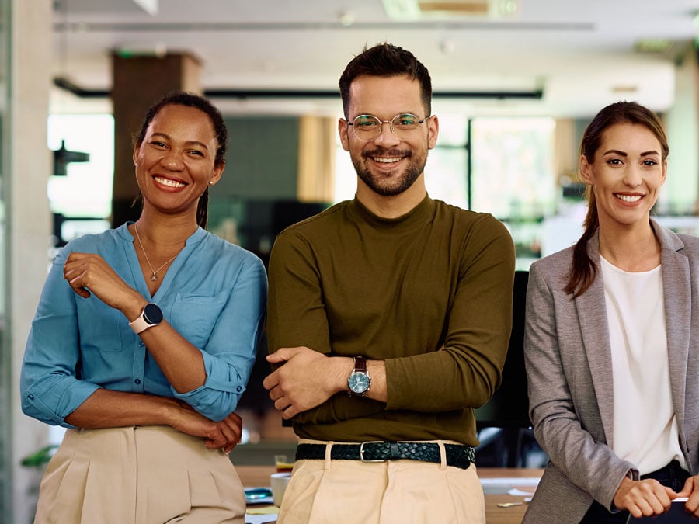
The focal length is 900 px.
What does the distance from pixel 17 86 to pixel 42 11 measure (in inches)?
20.4

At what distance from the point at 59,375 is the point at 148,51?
8.17m

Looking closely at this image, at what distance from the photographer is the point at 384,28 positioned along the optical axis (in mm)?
8252

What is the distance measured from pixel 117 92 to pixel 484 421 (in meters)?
8.32

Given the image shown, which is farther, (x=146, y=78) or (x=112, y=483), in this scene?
(x=146, y=78)

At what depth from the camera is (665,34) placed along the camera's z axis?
8265mm

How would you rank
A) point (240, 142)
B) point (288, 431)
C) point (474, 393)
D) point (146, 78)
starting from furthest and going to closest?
point (240, 142) → point (146, 78) → point (288, 431) → point (474, 393)

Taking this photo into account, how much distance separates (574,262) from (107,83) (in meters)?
10.9

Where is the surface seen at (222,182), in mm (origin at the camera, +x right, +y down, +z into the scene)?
(-1959, -1237, 13987)

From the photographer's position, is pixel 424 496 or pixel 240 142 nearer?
pixel 424 496

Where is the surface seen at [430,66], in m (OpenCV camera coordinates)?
(0.91, -2.19, 9.99)

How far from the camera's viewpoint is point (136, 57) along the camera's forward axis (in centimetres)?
963

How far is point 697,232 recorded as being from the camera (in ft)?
19.2

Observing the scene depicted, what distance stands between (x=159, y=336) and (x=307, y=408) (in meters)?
0.30

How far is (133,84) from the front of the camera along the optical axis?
9.62m

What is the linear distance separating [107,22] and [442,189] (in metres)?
6.92

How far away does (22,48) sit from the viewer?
4673 millimetres

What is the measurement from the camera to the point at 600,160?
5.81ft

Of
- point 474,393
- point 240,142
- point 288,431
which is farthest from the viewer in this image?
point 240,142

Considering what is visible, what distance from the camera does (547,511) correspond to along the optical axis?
1.74m

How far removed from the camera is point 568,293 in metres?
1.76

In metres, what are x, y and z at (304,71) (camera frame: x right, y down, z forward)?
(-0.53, -2.26, 10.70)

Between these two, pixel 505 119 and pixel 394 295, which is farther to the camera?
pixel 505 119
